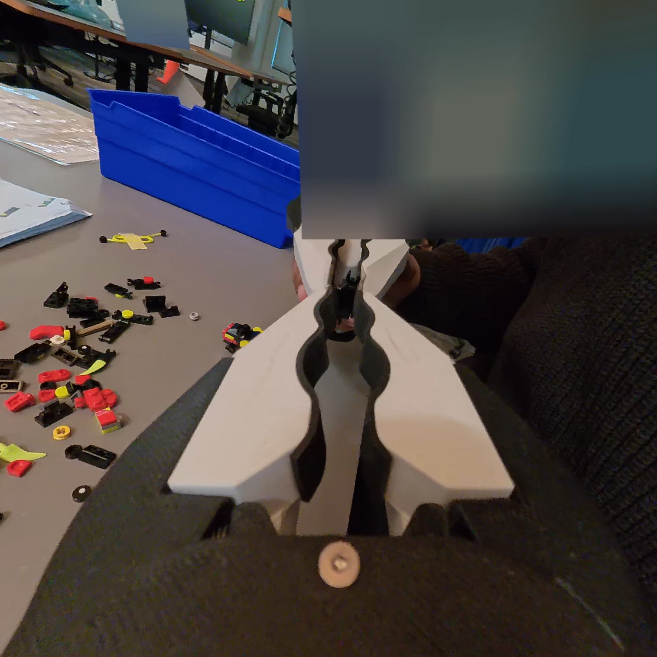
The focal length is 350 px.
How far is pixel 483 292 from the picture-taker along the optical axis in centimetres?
32.5

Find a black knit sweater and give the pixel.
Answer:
[627,406]

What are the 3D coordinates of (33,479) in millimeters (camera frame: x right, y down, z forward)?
(-151, 77, 189)

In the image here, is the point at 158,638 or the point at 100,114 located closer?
the point at 158,638

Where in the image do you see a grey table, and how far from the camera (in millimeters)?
(208, 280), 388 millimeters

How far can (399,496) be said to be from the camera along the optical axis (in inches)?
2.79

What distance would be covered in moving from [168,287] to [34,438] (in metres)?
0.181

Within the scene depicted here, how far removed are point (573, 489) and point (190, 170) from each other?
0.521 meters

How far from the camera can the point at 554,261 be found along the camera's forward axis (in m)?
0.242

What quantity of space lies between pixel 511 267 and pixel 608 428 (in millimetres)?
205

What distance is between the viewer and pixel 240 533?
58 millimetres

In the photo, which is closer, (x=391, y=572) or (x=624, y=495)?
(x=391, y=572)

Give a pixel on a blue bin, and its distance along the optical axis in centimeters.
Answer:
(199, 163), 45.8 centimeters

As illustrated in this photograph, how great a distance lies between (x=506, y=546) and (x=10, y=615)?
19.9 centimetres

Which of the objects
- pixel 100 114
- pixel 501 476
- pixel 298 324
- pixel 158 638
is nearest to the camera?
pixel 158 638

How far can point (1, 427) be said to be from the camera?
204 mm

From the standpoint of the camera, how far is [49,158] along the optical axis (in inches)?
18.96

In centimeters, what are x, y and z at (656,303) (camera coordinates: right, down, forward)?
(13.9, -1.1, 14.0)

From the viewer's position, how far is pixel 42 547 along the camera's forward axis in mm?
168

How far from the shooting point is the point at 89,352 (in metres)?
0.256
